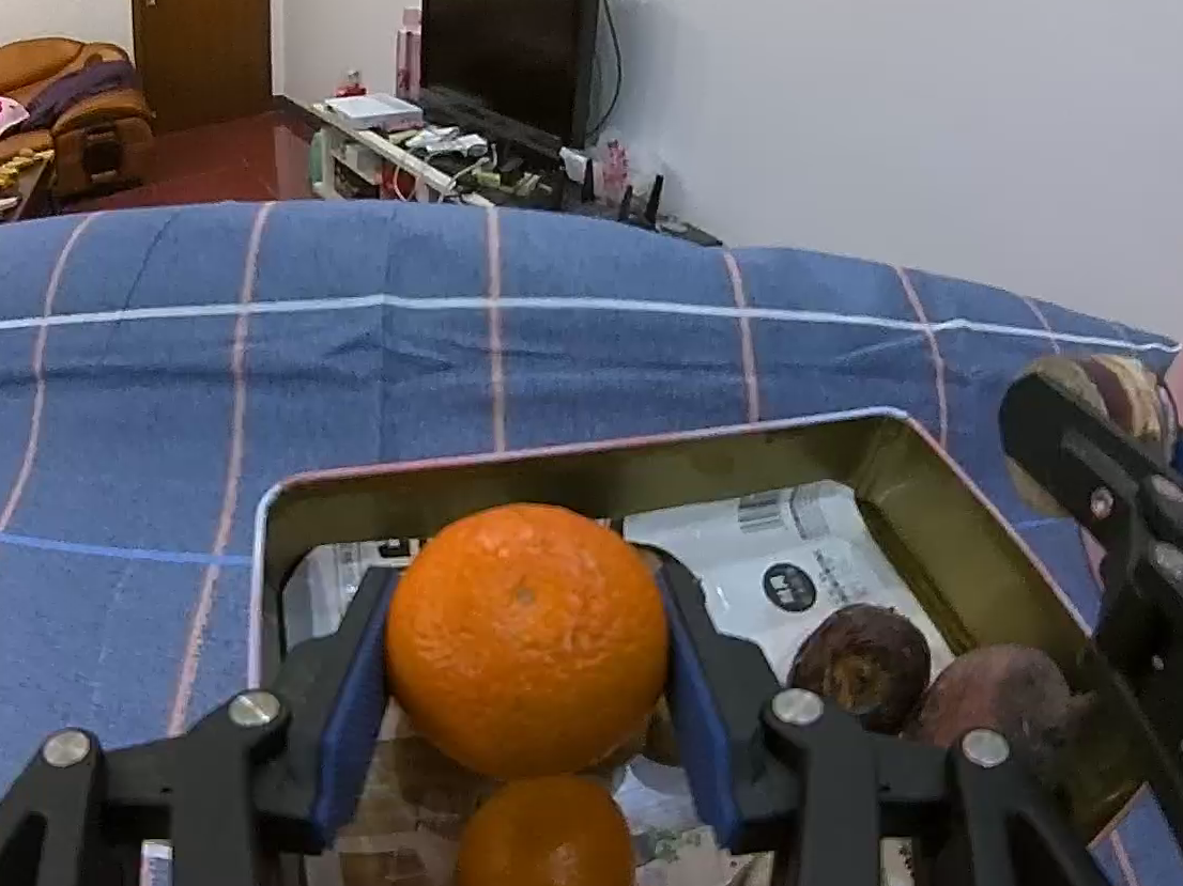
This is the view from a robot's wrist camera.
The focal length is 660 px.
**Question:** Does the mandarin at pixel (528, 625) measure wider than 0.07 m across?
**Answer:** no

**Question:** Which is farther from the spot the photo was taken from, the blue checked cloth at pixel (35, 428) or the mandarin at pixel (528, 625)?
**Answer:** blue checked cloth

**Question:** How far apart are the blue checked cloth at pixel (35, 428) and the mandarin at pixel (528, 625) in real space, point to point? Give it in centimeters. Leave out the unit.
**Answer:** 21.8

